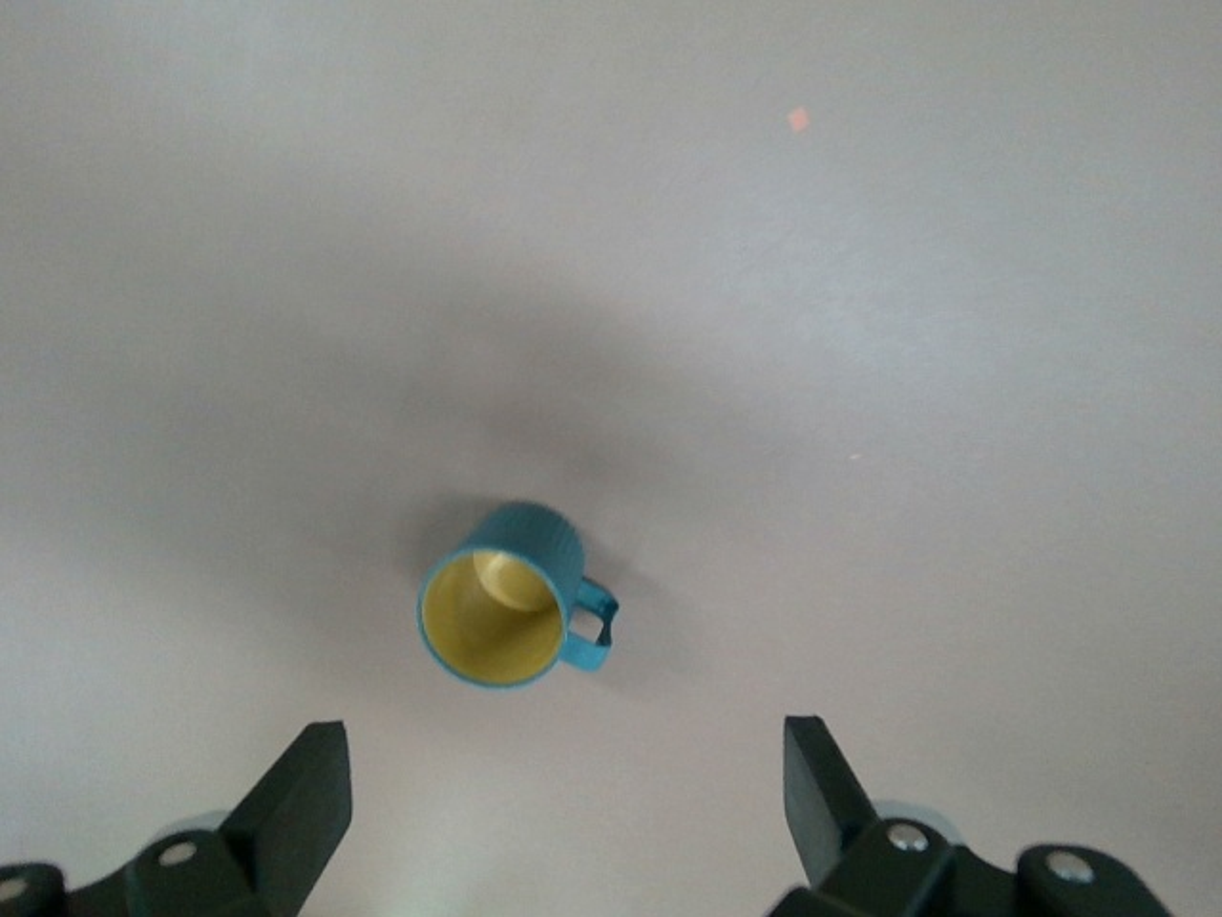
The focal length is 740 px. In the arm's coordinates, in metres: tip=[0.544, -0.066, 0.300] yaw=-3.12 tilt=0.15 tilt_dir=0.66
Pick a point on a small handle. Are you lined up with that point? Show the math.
Small handle: at (587, 654)
Spot straight below the gripper: (652, 458)
Error right in the image ≈ -0.031 m
Error up in the image ≈ -0.092 m
Image right, in the arm's axes = (cos(yaw), sin(yaw)) = (cos(-3.12), sin(-3.12)) = (-1.000, -0.022)
Image up, in the arm's axes = (-sin(yaw), cos(yaw)) = (0.022, -1.000)
Move = error right × image right + error up × image up = -0.031 × (-1.000, -0.022) + (-0.092) × (0.022, -1.000) = (0.029, 0.093) m
Target = tip + move = (0.544, -0.066) + (0.029, 0.093) = (0.573, 0.027) m
Distance to move = √(0.029² + 0.093²) = 0.097 m
Lined up (within 0.02 m)? 0.097 ≥ 0.02, so no
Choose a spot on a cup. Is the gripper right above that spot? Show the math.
Cup: at (499, 600)
Spot straight below the gripper: (652, 458)
Error right in the image ≈ -0.100 m
Error up in the image ≈ -0.095 m
Image right, in the arm's axes = (cos(yaw), sin(yaw)) = (cos(-3.12), sin(-3.12)) = (-1.000, -0.022)
Image up, in the arm's axes = (-sin(yaw), cos(yaw)) = (0.022, -1.000)
Move = error right × image right + error up × image up = -0.100 × (-1.000, -0.022) + (-0.095) × (0.022, -1.000) = (0.098, 0.097) m
Target = tip + move = (0.544, -0.066) + (0.098, 0.097) = (0.642, 0.031) m
Distance to move = √(0.098² + 0.097²) = 0.138 m
Lined up (within 0.02 m)? 0.138 ≥ 0.02, so no
